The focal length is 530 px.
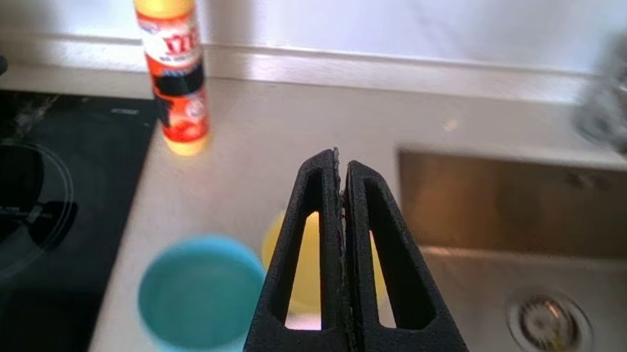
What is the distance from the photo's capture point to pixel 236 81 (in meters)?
0.688

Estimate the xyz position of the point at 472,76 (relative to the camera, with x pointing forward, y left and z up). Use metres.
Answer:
(0.691, -0.203, 0.127)

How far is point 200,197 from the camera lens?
567 mm

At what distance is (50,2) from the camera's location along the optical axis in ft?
2.053

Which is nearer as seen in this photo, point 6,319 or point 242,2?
point 6,319

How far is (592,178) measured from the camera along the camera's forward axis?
2.250 feet

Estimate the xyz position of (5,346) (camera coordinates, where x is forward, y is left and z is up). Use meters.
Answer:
(0.444, 0.270, -0.150)

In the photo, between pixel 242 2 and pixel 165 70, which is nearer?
pixel 165 70

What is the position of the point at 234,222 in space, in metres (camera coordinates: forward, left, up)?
(0.553, 0.083, -0.048)

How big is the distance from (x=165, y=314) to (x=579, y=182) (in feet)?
1.762

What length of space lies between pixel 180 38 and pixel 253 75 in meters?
0.232

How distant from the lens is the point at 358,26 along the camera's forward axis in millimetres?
649

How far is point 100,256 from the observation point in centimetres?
50.9

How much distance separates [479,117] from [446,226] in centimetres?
16.5

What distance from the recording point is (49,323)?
46.2 cm

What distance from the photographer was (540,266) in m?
0.803

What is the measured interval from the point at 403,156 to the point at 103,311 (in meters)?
0.385

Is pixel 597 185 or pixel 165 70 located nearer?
pixel 165 70

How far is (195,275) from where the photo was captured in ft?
1.593

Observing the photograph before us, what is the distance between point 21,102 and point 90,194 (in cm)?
17.3

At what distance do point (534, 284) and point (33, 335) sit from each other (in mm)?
660
